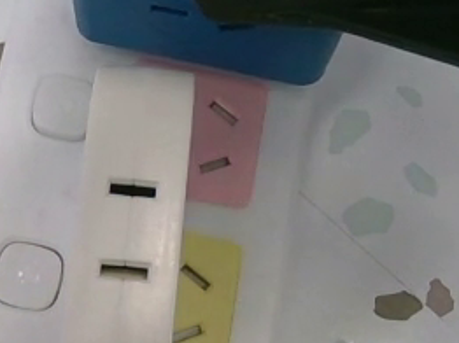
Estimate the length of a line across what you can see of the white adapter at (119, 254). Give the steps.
Actual size ≈ 1.5 cm
Opposite edges: (80, 251), (179, 261)
Apparent size = sqrt((179 - 80)^2 + (261 - 251)^2) = 100 px
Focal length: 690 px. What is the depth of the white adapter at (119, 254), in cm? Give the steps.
Distance from the camera = focal length * actual size / apparent size = 690 * 1.5 / 100 = 10.3 cm
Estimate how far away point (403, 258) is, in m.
0.195
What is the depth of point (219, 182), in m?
0.168
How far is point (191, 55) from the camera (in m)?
0.161
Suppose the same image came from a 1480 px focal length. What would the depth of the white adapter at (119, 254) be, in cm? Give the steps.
Distance from the camera = focal length * actual size / apparent size = 1480 * 1.5 / 100 = 22.2 cm
